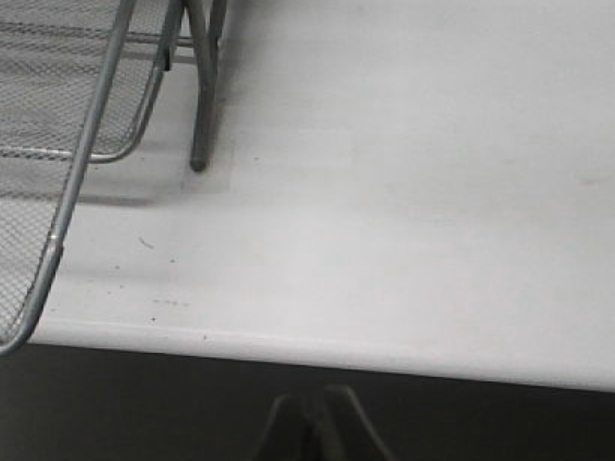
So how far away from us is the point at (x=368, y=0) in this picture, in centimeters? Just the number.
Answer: 51.9
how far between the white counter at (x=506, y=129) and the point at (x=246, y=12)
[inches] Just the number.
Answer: 7.8
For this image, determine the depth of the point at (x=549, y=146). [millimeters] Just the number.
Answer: 451
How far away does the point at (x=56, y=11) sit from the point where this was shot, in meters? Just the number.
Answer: 0.507
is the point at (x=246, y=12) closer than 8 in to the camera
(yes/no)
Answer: no
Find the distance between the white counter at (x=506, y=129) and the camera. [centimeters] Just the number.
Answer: 45.8
